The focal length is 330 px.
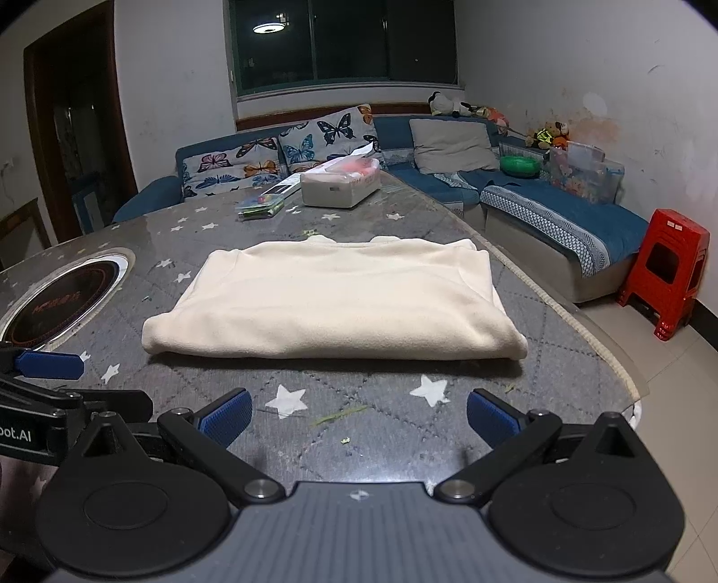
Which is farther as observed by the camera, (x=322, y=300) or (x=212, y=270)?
(x=212, y=270)

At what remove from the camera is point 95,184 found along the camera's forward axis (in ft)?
8.56

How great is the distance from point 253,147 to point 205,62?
754mm

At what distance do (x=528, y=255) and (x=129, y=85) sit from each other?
8.668 ft

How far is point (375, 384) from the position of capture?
0.676ft

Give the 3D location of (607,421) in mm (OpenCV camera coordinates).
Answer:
(68, 31, 69)

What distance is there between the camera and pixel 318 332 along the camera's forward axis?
211mm

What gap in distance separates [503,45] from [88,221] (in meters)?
4.13

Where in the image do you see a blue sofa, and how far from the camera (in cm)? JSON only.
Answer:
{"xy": [561, 224], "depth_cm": 121.0}

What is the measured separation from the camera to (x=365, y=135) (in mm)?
1910

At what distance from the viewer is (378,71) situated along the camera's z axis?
2.46m

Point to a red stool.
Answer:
(669, 269)

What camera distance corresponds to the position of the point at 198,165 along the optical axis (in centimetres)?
174.2

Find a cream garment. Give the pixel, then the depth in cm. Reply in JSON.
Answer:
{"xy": [337, 301], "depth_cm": 23.5}

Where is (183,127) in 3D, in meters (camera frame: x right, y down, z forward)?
(-1.161, -1.219, 1.743)

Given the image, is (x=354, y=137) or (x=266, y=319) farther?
(x=354, y=137)

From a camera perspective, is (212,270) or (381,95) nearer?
(212,270)

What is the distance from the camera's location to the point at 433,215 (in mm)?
440

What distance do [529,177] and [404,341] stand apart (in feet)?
6.91

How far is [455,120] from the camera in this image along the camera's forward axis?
6.687ft
